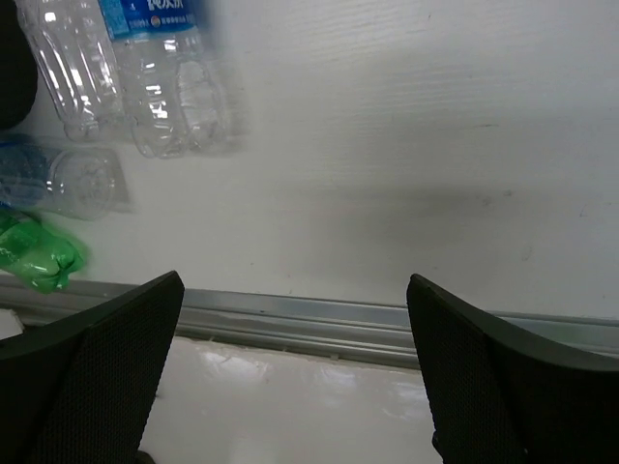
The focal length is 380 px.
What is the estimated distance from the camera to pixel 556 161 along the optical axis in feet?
0.81

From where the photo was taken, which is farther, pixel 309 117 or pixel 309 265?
pixel 309 265

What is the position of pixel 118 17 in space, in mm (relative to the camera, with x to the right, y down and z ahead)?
(-115, -132, 224)

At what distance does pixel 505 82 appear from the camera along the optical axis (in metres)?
0.23

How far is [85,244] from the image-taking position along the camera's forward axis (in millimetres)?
430

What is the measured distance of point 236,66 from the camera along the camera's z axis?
0.28 meters

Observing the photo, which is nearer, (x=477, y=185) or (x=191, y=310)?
(x=477, y=185)

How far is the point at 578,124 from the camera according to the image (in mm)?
234

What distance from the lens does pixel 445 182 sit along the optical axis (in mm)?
276

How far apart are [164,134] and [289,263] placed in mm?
158

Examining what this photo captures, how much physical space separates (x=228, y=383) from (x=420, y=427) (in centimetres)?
23.2

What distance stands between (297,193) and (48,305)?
42.9 centimetres

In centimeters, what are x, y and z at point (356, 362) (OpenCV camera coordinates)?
(4.9, 13.1, 39.9)

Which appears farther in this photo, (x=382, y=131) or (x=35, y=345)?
(x=382, y=131)

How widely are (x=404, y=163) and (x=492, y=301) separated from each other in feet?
0.46

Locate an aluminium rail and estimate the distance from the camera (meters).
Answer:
[320, 324], 0.386 meters

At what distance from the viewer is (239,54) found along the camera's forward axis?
273 mm

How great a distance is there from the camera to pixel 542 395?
6.3 cm
